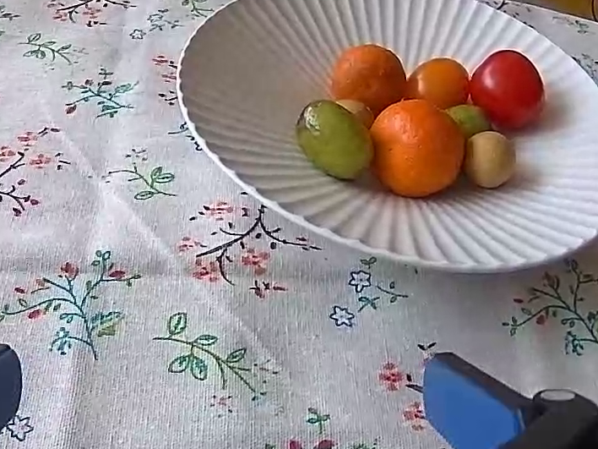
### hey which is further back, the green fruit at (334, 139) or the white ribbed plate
white ribbed plate

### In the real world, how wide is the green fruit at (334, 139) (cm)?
3.4

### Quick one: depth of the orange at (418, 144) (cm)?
25.0

